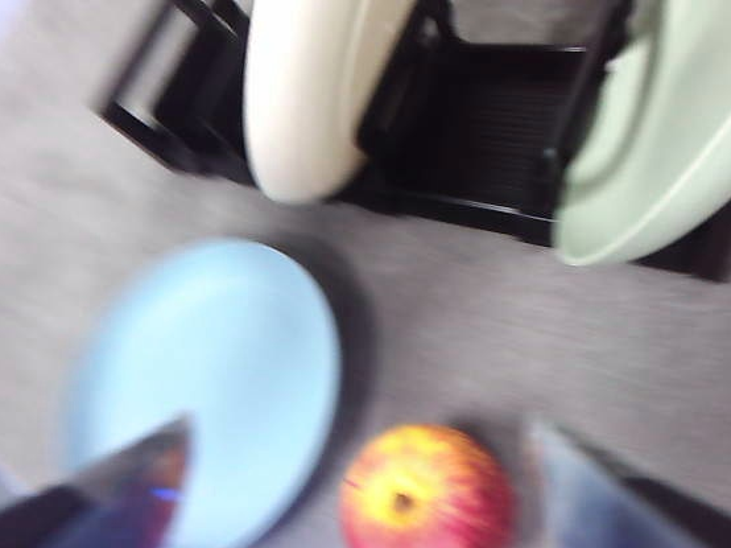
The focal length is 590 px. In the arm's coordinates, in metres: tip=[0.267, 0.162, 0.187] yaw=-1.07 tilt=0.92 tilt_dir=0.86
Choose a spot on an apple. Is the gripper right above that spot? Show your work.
Apple: at (426, 510)
Going straight down, the gripper lands at: (490, 513)
Offset right in the picture ~ -0.024 m
Offset up in the picture ~ 0.000 m
Picture right, in the arm's axes = (cos(yaw), sin(yaw)) = (cos(-1.07), sin(-1.07)) = (0.480, -0.877)
Picture up, in the arm's axes = (-sin(yaw), cos(yaw)) = (0.877, 0.480)
Move = offset right * picture right + offset up * picture up = -0.024 * (0.480, -0.877) + 0.000 * (0.877, 0.480) = (-0.012, 0.021) m
New position = tip + move = (0.267, 0.162) + (-0.012, 0.021) = (0.255, 0.183) m
Length of the move = sqrt((-0.012)**2 + 0.021**2) = 0.024 m
Lined up (within 0.02 m)? 0.024 >= 0.02, so no
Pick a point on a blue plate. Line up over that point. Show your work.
Blue plate: at (201, 396)
Going straight down, the gripper lands at: (490, 513)
Offset right in the picture ~ -0.187 m
Offset up in the picture ~ 0.087 m
Picture right, in the arm's axes = (cos(yaw), sin(yaw)) = (cos(-1.07), sin(-1.07)) = (0.480, -0.877)
Picture up, in the arm's axes = (-sin(yaw), cos(yaw)) = (0.877, 0.480)
Move = offset right * picture right + offset up * picture up = -0.187 * (0.480, -0.877) + 0.087 * (0.877, 0.480) = (-0.013, 0.206) m
New position = tip + move = (0.267, 0.162) + (-0.013, 0.206) = (0.254, 0.368) m
Length of the move = sqrt((-0.013)**2 + 0.206**2) = 0.206 m
Lined up already (within 0.02 m)? 0.206 >= 0.02, so no
